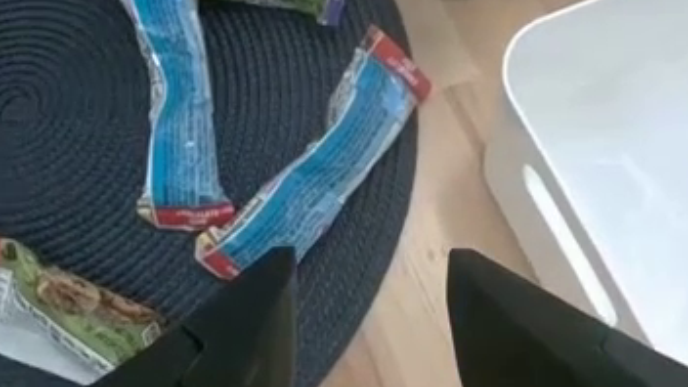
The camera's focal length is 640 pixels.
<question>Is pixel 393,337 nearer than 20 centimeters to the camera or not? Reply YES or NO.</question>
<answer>NO</answer>
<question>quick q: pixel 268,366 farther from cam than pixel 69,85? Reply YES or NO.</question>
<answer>NO</answer>
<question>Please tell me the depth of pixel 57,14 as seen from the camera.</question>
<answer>Close to 30.8 centimeters.</answer>
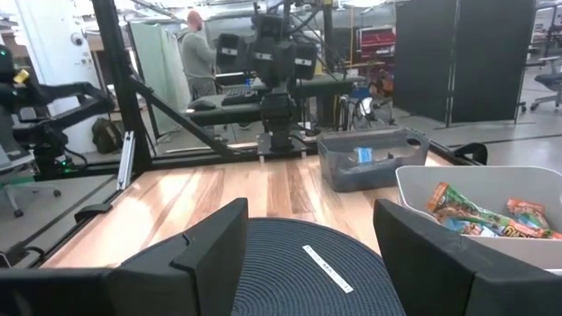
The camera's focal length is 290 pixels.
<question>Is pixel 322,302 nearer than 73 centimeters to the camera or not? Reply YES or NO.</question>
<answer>YES</answer>
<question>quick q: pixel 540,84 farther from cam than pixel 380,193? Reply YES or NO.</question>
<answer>YES</answer>
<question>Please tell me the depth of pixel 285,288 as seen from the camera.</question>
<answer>Close to 32.6 centimeters.</answer>
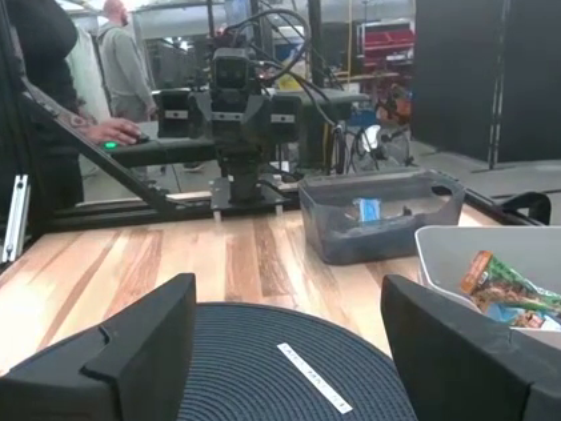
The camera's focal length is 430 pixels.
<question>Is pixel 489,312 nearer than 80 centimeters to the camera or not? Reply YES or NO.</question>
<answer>YES</answer>
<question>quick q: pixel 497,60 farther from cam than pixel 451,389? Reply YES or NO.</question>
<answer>YES</answer>
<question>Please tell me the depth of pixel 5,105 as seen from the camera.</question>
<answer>Close to 64.4 centimeters.</answer>
